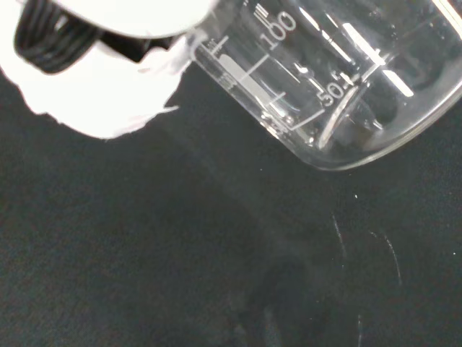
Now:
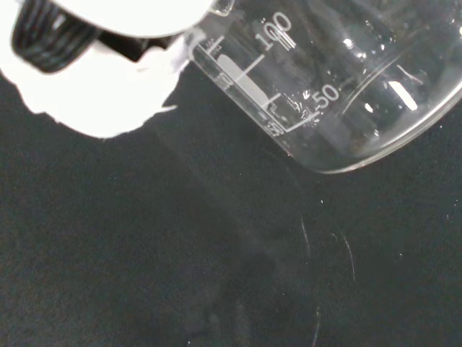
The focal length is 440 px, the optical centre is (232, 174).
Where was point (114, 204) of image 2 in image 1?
[126, 206]
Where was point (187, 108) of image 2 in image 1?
[199, 102]
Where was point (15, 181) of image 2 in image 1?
[24, 185]
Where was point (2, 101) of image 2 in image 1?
[9, 105]
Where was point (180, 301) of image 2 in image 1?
[201, 308]
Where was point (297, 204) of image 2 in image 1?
[327, 200]
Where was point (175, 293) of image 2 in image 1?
[196, 300]
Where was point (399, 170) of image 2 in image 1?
[445, 158]
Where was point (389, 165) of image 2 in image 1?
[432, 153]
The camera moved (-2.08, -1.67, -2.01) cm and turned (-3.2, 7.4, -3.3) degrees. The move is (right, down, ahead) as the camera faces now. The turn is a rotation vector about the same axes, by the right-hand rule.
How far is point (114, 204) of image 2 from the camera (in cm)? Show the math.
Match in image 1: (126, 206)
Lens distortion: small
With the camera's turn undone = (126, 206) rotated by (3.2, -7.4, 3.3) degrees = (63, 174)
Parallax in x = 63 - 114 = -51 px
Pixels from centre = 63 - 232 = -169 px
Depth = (focal length · move right - pixels from centre · move ahead) / parallax = (440 · (-2.08) - (-169) · (-2.01)) / (-51) = (-915.2 - 339.69) / (-51) = -1254.89 / (-51) = 24.6 cm
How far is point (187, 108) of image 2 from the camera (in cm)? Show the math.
Match in image 1: (199, 102)
Lens distortion: small
With the camera's turn undone = (199, 102) rotated by (3.2, -7.4, 3.3) degrees = (145, 71)
Parallax in x = 145 - 187 = -42 px
Pixels from centre = 145 - 232 = -87 px
Depth = (focal length · move right - pixels from centre · move ahead) / parallax = (440 · (-2.08) - (-87) · (-2.01)) / (-42) = (-915.2 - 174.87) / (-42) = -1090.07 / (-42) = 26.0 cm
